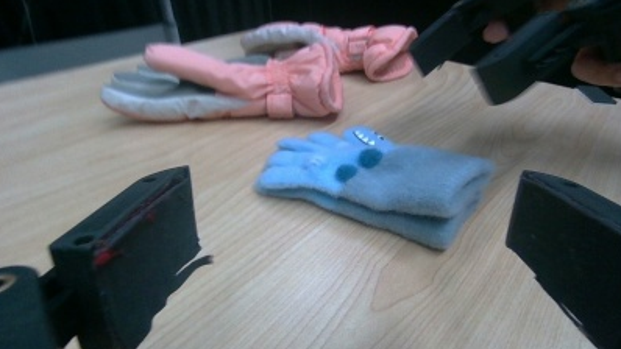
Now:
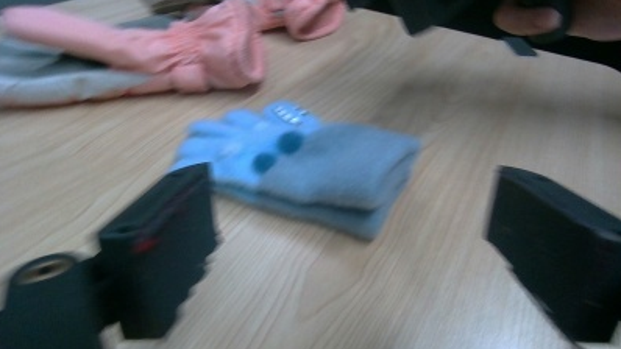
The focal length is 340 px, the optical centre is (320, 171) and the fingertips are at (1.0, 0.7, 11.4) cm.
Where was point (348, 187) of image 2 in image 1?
[425, 195]
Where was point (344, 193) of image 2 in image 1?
[420, 201]
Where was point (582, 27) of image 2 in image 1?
out of view
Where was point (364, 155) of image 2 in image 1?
[439, 170]
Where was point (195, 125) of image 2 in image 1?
[284, 141]
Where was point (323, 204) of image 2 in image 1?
[399, 212]
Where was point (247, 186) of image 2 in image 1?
[329, 191]
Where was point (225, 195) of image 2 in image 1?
[308, 200]
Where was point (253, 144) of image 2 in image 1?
[336, 157]
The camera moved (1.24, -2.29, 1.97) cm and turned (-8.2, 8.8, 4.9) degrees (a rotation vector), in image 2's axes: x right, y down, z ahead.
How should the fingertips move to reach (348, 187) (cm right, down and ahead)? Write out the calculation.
Match in image 1: (425, 195)
Lens distortion: small
Without the rotation = (425, 195) rotated by (8.2, -8.8, -4.9) degrees = (370, 140)
Parallax in y = 140 - 187 = -47 px
Pixels from centre = 140 - 171 = -31 px
Depth = (focal length × move down - pixels from centre × move ahead) / parallax = (340 × (-2.29) - (-31) × 1.97) / (-47) = (-778.6 - (-61.07)) / (-47) = -717.53 / (-47) = 15.3 cm
Right of the camera = (x - centre x) × depth / focal length = (348 - 320) × 15.3 / 340 = 1.3 cm
Down from the camera = (y - centre y) × depth / focal length = (187 - 171) × 15.3 / 340 = 0.7 cm
From the fingertips = (right, down, depth) - fingertips = (1.3, 0.7, 15.3) - (1.0, 0.7, 11.4) = (0.3, 0.0, 3.9) cm
If I closed now, would that point be between the fingertips? no
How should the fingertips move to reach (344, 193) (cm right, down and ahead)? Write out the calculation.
Match in image 1: (420, 201)
Lens distortion: small
Without the rotation = (420, 201) rotated by (8.2, -8.8, -4.9) degrees = (365, 146)
Parallax in y = 146 - 193 = -47 px
Pixels from centre = 146 - 171 = -25 px
Depth = (focal length × move down - pixels from centre × move ahead) / parallax = (340 × (-2.29) - (-25) × 1.97) / (-47) = (-778.6 - (-49.25)) / (-47) = -729.35 / (-47) = 15.5 cm
Right of the camera = (x - centre x) × depth / focal length = (344 - 320) × 15.5 / 340 = 1.1 cm
Down from the camera = (y - centre y) × depth / focal length = (193 - 171) × 15.5 / 340 = 1.0 cm
From the fingertips = (right, down, depth) - fingertips = (1.1, 1.0, 15.5) - (1.0, 0.7, 11.4) = (0.1, 0.3, 4.1) cm
If I closed now, would that point be between the fingertips? no
